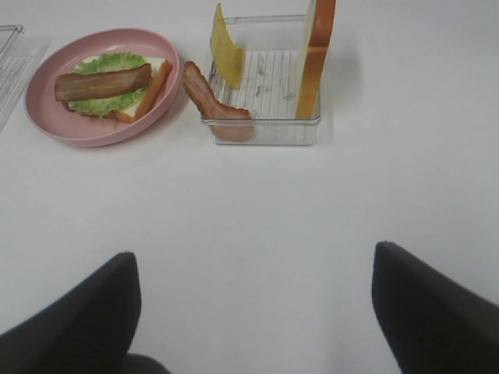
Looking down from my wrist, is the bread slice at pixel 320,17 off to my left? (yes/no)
No
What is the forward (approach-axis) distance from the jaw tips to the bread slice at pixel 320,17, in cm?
29.1 centimeters
